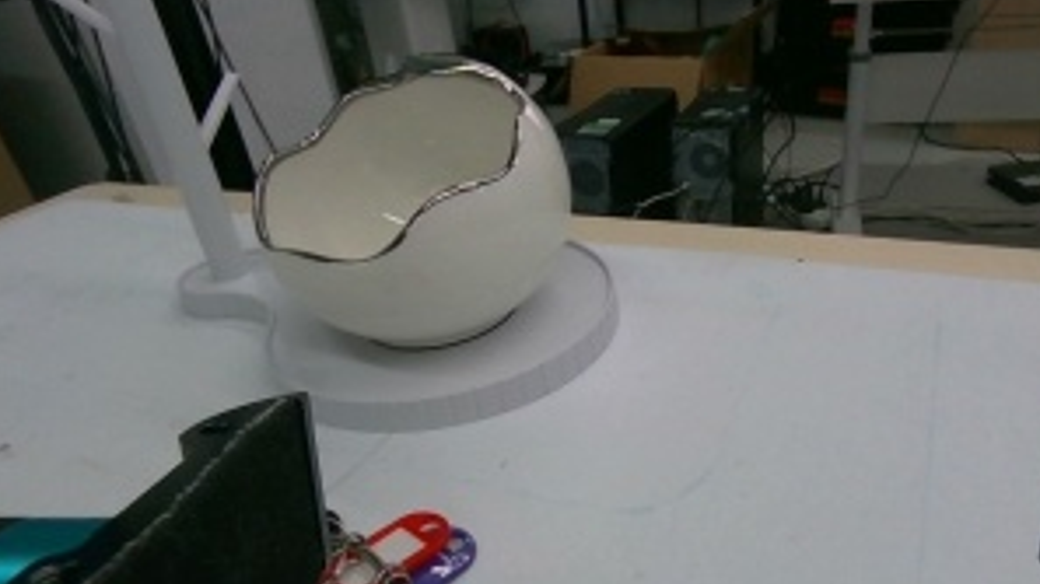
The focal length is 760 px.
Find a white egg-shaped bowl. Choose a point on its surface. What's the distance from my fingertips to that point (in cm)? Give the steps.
Where the fingertips would meet: pixel (663, 434), depth ~ 11.2 cm
White egg-shaped bowl: pixel (435, 124), depth ~ 35.5 cm
Ahead = object depth - fingertip depth = 35.5 - 11.2 = 24.3 cm
Right of the fingertips ~ -8.7 cm
Down from the fingertips ~ -13.1 cm
Total distance = sqrt(ahead**2 + right**2 + down**2) = sqrt(24.3**2 + (-8.7)**2 + (-13.1)**2) = 28.9 cm
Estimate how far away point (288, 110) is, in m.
2.26
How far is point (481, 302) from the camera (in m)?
0.31
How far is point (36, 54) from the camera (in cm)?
183.6
